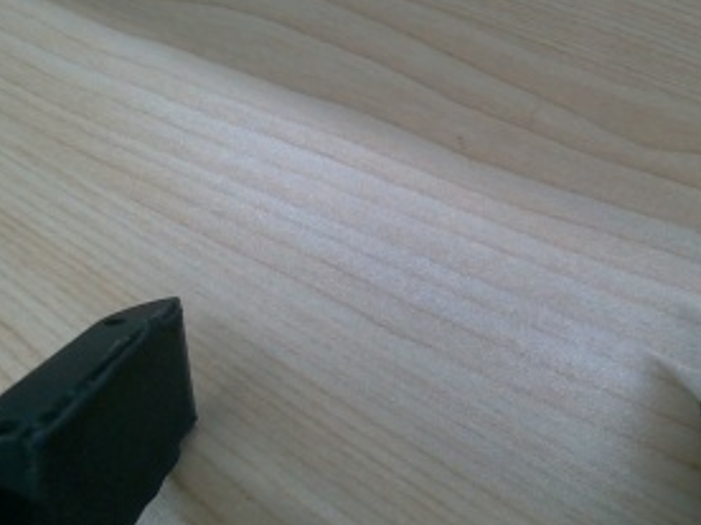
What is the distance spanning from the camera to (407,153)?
125mm

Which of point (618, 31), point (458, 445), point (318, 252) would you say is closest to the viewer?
point (458, 445)

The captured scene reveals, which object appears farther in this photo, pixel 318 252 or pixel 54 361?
pixel 318 252

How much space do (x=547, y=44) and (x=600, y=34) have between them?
0.015 m

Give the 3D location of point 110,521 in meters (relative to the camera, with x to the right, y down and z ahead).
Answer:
(-0.028, 0.030, 0.065)

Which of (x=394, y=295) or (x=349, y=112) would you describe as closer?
(x=394, y=295)

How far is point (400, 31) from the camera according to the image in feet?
0.474

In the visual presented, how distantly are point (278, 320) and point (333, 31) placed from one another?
0.082 m

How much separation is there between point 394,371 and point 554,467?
32mm

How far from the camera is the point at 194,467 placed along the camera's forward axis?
0.096 metres

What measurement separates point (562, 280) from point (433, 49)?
0.231 feet

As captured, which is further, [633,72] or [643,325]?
[633,72]

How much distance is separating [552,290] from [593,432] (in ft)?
0.092

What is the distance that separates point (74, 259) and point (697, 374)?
0.408ft

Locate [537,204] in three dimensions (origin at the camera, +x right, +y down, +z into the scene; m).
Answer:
(0.040, -0.013, 0.116)

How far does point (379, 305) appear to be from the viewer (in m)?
0.108

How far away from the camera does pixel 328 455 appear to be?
3.75 inches

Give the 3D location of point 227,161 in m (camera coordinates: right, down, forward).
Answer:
(-0.027, -0.023, 0.128)

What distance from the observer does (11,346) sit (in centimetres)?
11.1

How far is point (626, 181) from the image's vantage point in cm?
11.7

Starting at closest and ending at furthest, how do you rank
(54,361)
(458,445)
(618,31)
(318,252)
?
(54,361), (458,445), (318,252), (618,31)

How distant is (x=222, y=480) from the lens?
0.095 m

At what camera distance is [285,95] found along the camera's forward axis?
0.137m
